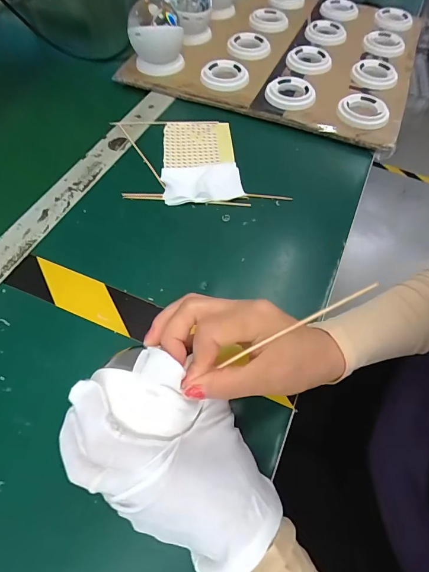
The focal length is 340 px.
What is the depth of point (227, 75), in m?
0.51
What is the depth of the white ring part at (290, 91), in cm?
49.0
